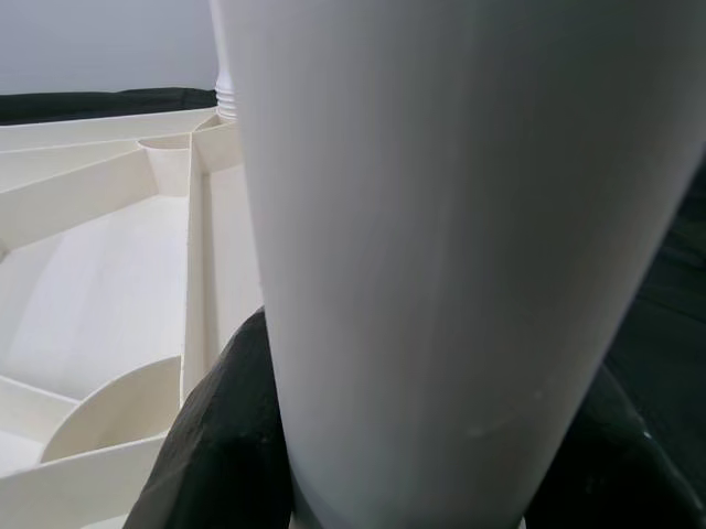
the camera and the spot at pixel (479, 229) more than 110 mm apart?
no
How far does the camera sit from the spot at pixel (451, 126)? Measure in mm. No need to be exact. Leave out the unit.
43
For this image, determine the depth of the spot at pixel (602, 86). Measure in mm. No need to be exact. Leave out the unit.
42
